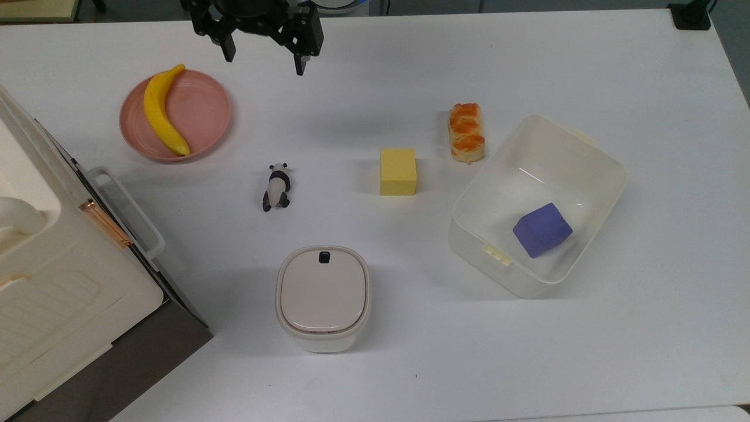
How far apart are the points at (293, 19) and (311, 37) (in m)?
0.027
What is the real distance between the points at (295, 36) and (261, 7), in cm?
8.4
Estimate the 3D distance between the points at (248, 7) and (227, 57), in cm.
13.6
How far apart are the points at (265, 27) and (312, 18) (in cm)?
5.3
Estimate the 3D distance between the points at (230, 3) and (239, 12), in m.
0.013
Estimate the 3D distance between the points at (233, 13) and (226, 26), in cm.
5.6
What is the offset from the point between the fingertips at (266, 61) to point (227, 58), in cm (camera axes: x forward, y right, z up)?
-0.6, -4.8, 0.2
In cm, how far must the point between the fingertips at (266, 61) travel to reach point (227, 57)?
4.9
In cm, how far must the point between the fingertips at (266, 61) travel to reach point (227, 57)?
4.9
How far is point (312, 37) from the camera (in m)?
0.595
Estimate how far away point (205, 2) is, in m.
0.590
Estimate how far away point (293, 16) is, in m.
0.581
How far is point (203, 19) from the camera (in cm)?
60.4
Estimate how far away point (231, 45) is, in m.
0.662
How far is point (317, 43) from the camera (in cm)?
62.0
